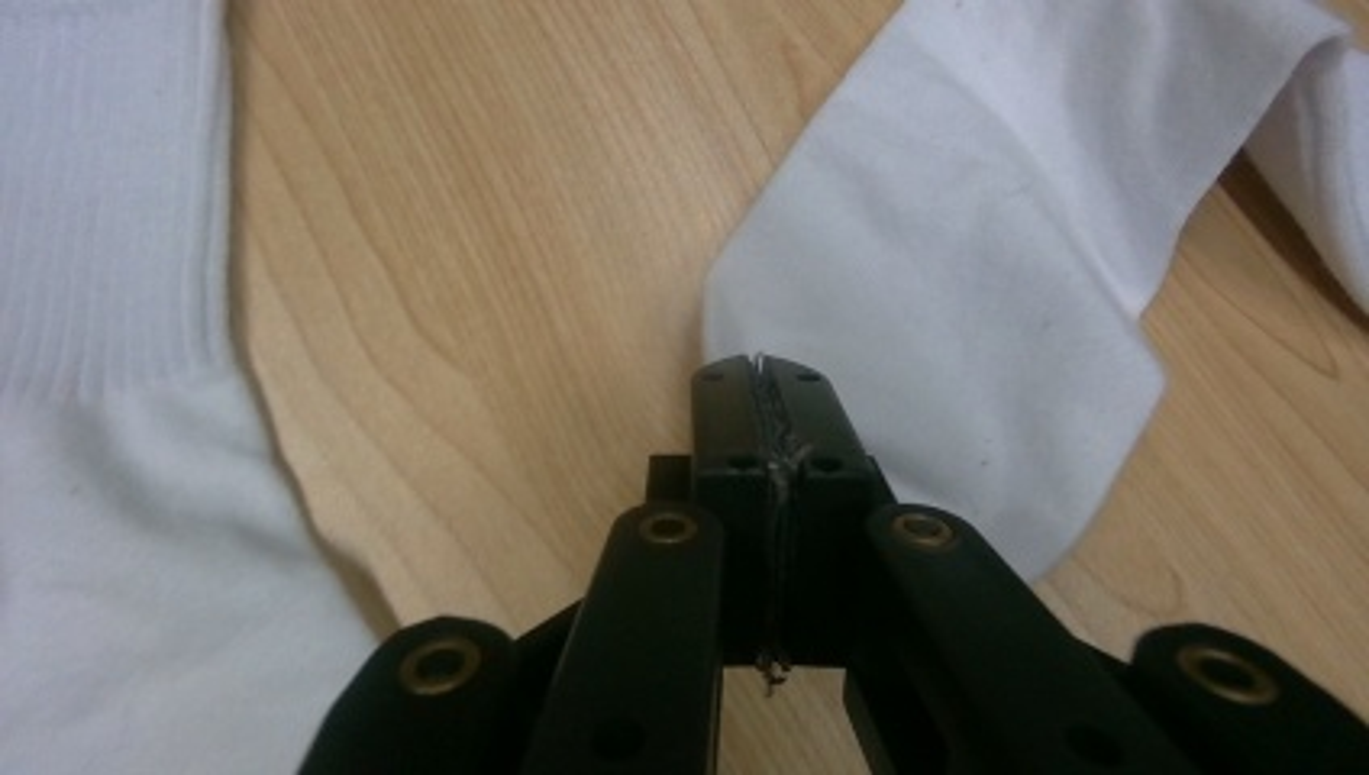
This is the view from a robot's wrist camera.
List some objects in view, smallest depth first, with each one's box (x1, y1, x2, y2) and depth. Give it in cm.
1. white sock: [0, 0, 375, 772], 11.0 cm
2. white sock: [704, 0, 1346, 578], 13.7 cm

